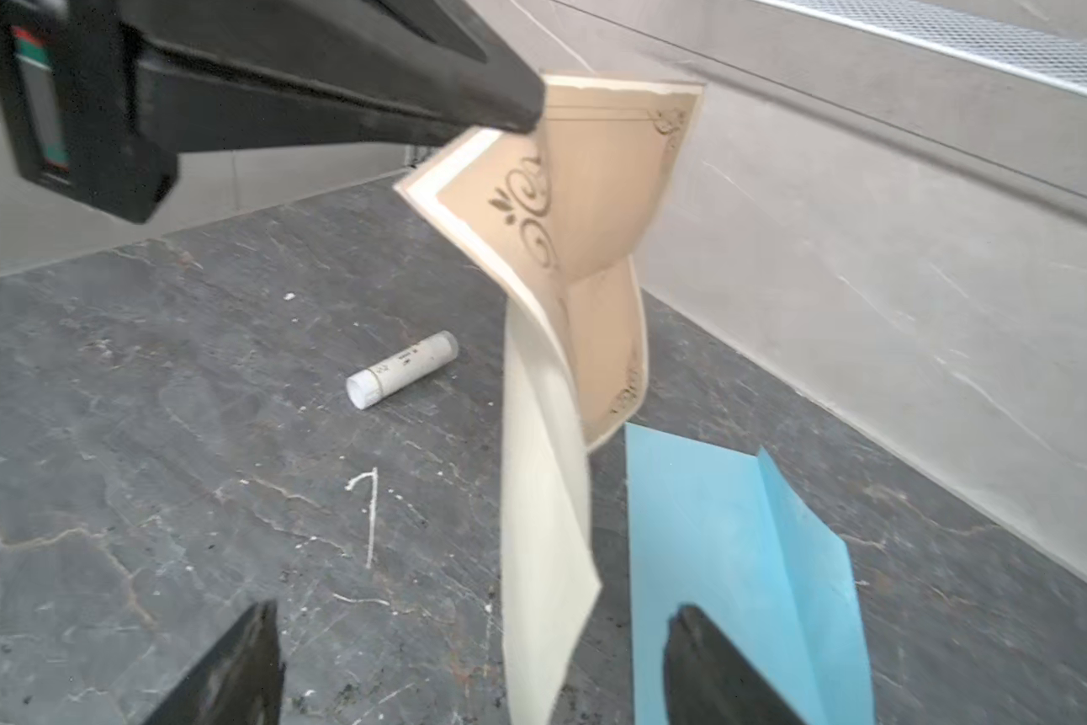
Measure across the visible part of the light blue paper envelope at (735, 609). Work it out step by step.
Real size ~ 12.9 cm
Endpoints: (632, 613), (858, 605)
Size in pixels = sqrt((858 - 632)**2 + (613 - 605)**2) = 226 px
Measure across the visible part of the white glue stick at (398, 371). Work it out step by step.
Real size ~ 9.9 cm
Endpoints: (349, 397), (457, 342)
Size in pixels = sqrt((457 - 349)**2 + (397 - 342)**2) = 121 px
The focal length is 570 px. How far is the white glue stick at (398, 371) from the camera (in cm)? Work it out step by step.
Distance from the camera = focal length * real size / size in pixels = 570 * 9.9 / 121 = 46.6 cm
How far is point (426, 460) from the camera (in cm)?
41.2
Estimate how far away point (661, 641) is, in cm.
33.9
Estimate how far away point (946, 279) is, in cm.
45.8
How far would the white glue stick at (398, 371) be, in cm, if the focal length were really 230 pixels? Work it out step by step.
Distance from the camera = focal length * real size / size in pixels = 230 * 9.9 / 121 = 18.8 cm
